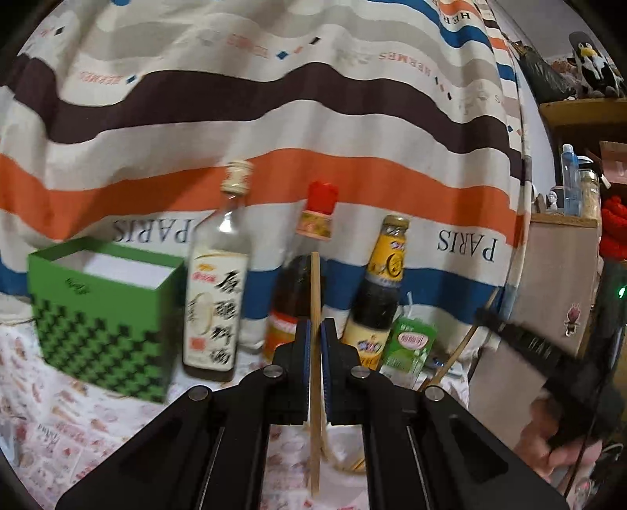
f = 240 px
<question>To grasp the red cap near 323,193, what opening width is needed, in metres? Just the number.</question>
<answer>0.035</answer>
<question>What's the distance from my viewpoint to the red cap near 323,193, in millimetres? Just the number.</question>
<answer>267</answer>
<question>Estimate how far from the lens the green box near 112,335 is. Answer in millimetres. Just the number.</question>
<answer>155</answer>
